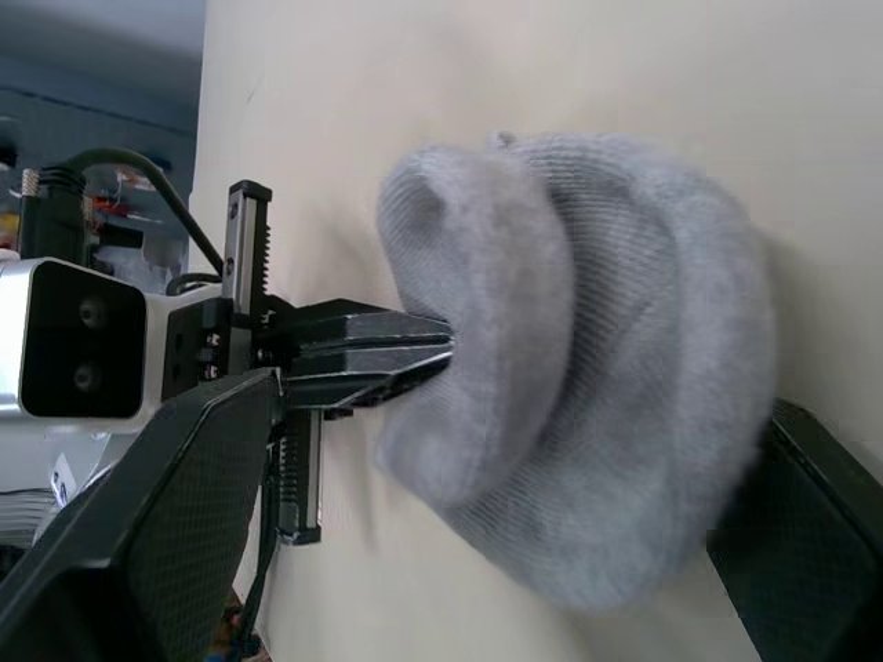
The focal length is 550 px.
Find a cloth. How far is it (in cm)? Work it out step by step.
Pixel: (581, 442)
Endpoints: (574, 607), (577, 135)
Apparent size = sqrt((577 - 574)^2 + (607 - 135)^2) = 472 px
Real size: about 7.2 cm
Distance = focal length * real size / apparent size = 550 * 7.2 / 472 = 8.4 cm
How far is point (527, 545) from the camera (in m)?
0.090
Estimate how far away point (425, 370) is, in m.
0.116
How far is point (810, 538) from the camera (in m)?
0.063
